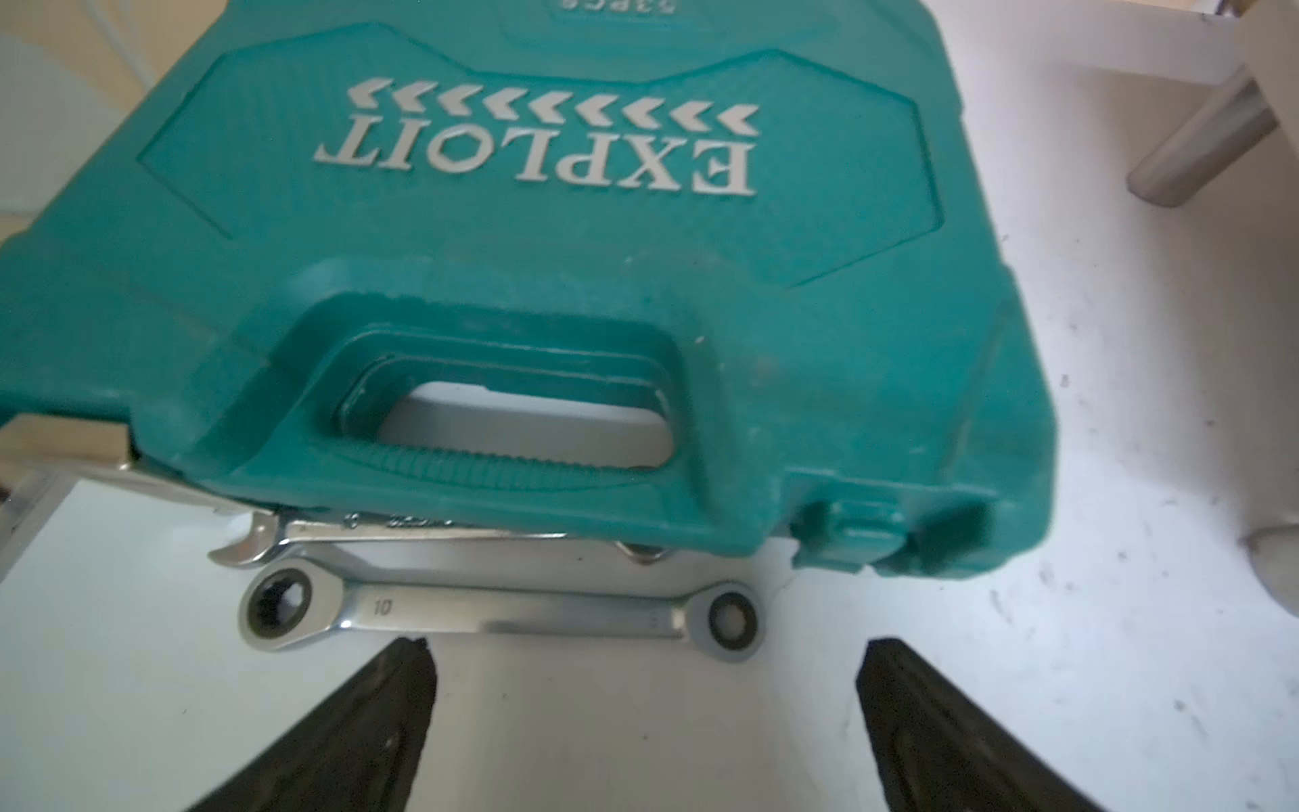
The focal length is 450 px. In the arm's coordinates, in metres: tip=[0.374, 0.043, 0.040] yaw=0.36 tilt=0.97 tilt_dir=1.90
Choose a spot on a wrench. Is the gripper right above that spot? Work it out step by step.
Wrench: at (300, 601)
Where the gripper would land: (643, 662)
Error right in the image ≈ -0.094 m
Error up in the image ≈ 0.014 m
Image right, in the arm's axes = (cos(yaw), sin(yaw)) = (cos(0.36), sin(0.36)) = (0.936, 0.352)
Image up, in the arm's axes = (-sin(yaw), cos(yaw)) = (-0.352, 0.936)
Move = error right · image right + error up · image up = -0.094 · (0.936, 0.352) + 0.014 · (-0.352, 0.936) = (-0.093, -0.020) m
Goal = tip + move = (0.374, 0.043) + (-0.093, -0.020) = (0.281, 0.023) m
Distance to move = √((-0.093)² + (-0.020)²) = 0.095 m
Lined up (within 0.02 m)? 0.095 ≥ 0.02, so no
